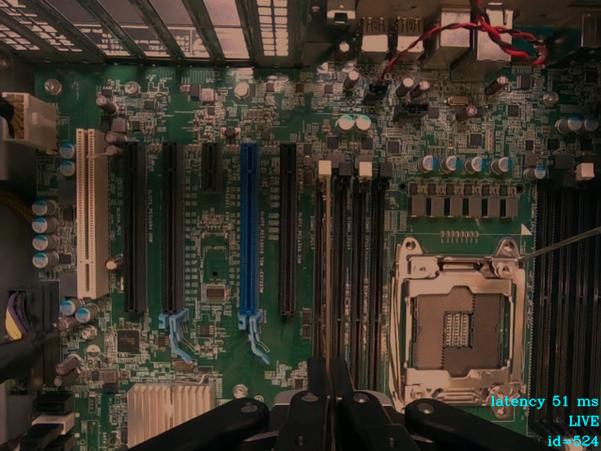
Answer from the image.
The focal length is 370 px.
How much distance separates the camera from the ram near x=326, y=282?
Roughly 201mm
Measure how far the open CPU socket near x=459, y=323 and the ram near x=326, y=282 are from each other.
Roughly 81mm
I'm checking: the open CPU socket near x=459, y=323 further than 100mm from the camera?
Yes
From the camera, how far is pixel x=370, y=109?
Roughly 205mm
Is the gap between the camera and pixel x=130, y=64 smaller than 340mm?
Yes
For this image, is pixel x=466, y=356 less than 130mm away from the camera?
No
